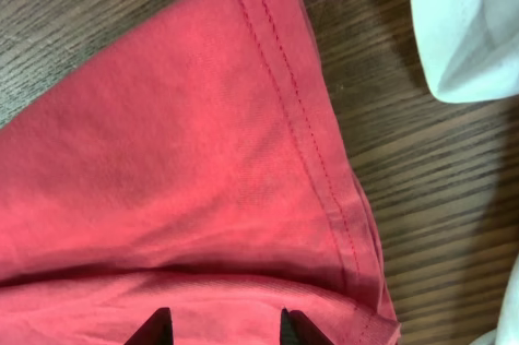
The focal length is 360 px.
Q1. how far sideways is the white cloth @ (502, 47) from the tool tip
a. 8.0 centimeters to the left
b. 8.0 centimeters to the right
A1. b

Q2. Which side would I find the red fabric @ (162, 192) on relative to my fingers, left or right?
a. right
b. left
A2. b

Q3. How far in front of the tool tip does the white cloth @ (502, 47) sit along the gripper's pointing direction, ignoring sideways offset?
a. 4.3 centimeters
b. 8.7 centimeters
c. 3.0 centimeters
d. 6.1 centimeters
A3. a

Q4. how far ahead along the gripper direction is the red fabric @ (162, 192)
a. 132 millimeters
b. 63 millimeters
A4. b

